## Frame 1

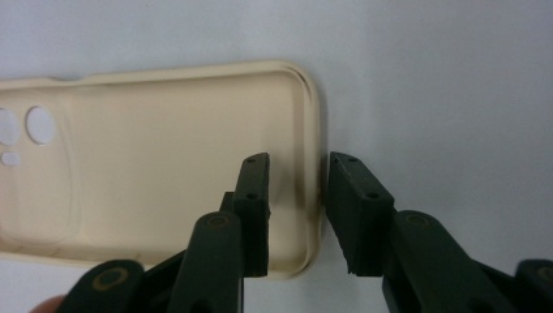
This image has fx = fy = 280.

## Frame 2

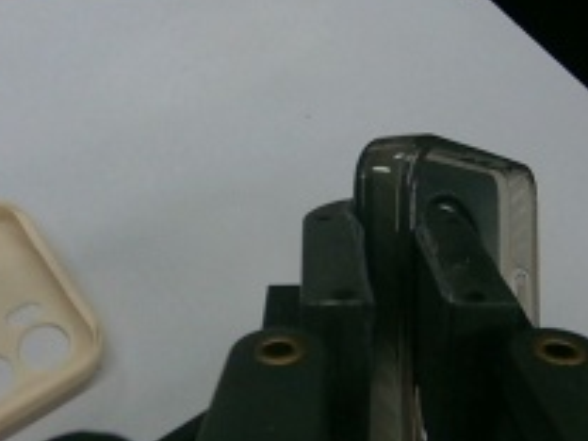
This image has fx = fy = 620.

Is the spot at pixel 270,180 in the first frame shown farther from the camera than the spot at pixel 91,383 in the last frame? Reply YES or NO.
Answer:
NO
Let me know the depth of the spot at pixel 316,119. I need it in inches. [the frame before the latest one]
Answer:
4.2
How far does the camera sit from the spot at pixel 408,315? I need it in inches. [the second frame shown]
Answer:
3.8
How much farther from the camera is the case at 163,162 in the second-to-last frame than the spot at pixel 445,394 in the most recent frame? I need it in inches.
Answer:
1.8
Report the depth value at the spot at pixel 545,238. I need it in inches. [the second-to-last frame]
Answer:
3.9
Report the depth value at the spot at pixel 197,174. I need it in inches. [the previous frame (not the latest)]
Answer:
4.8
